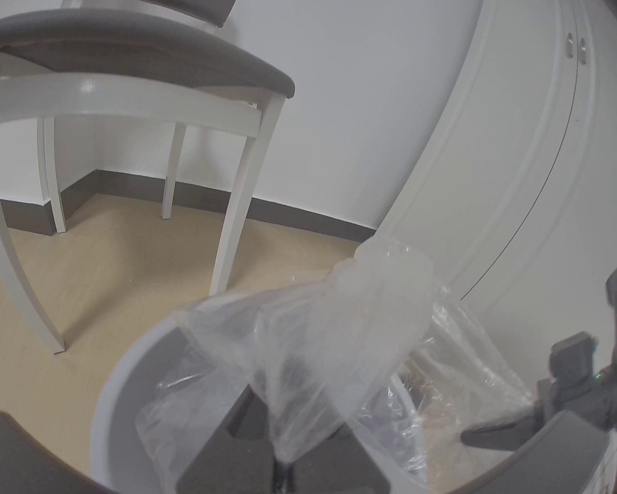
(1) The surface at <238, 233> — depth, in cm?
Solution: 34.7
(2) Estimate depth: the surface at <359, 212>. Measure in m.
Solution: 0.998
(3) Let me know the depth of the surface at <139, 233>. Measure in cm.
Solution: 46.5
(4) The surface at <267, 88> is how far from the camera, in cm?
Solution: 20.3
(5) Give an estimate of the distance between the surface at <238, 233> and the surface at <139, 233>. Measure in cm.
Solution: 37.7
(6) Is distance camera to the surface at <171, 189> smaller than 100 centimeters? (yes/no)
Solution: Yes.
